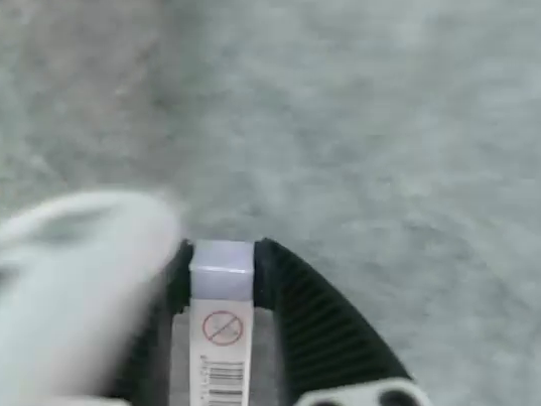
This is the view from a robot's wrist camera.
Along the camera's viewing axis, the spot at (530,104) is 0.115 meters out.
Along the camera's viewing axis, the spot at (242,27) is 0.110 meters out.
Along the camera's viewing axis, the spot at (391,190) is 0.122 meters out.
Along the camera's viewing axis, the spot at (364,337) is 0.097 meters out.
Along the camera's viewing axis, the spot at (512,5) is 0.108 meters out.
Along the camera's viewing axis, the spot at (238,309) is 0.124 meters out.
